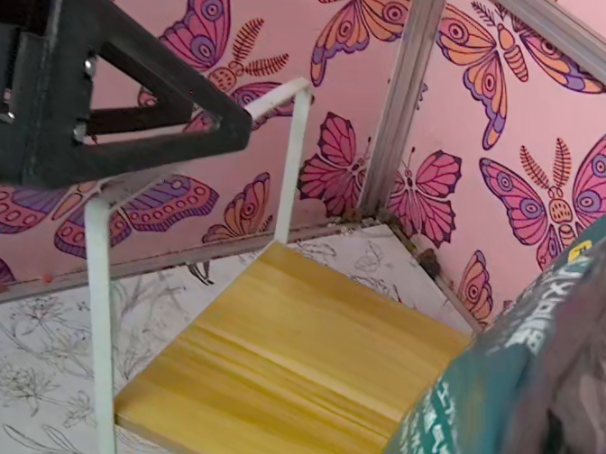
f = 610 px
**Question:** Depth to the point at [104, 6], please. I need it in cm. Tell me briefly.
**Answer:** About 24.6 cm.

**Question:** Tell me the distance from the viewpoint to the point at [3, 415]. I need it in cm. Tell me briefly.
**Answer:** Around 66.9 cm.

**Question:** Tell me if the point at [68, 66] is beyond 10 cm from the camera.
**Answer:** Yes

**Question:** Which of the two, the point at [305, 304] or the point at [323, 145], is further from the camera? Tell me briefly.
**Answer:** the point at [323, 145]

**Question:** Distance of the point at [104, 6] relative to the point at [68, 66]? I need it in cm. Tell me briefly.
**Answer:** Straight line: 2.3 cm.

